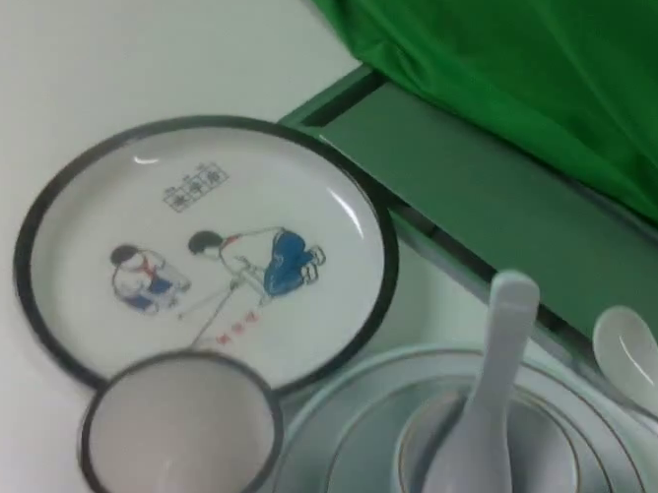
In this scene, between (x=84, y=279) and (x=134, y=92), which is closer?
(x=84, y=279)

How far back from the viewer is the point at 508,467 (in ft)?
1.15

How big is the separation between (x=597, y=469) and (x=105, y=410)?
21.0cm

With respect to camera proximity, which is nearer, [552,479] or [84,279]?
[552,479]

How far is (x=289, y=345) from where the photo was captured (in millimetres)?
449

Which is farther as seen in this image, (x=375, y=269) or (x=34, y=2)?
(x=34, y=2)

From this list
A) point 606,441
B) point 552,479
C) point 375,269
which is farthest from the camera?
point 375,269

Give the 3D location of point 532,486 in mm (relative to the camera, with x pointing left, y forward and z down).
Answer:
(-79, 341, 94)

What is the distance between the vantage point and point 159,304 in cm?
46.4

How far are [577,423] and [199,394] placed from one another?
0.17 m

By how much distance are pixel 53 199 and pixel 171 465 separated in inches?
6.97

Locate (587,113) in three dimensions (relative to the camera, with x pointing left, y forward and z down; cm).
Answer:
(-15.0, 51.0, -7.8)

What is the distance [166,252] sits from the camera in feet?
1.58

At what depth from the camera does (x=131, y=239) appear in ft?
1.59

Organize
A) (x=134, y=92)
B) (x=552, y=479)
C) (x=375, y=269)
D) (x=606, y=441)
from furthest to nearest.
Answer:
(x=134, y=92)
(x=375, y=269)
(x=606, y=441)
(x=552, y=479)

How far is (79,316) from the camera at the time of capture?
1.505 ft

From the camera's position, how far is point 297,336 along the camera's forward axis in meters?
0.45

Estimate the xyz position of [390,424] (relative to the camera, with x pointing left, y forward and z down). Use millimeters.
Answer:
(-27, 387, 78)

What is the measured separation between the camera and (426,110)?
1.807 ft

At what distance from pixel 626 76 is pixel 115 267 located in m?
0.29

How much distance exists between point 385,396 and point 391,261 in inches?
3.69

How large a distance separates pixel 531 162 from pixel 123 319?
0.25 meters

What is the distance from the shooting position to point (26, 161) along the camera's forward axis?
52.1 cm
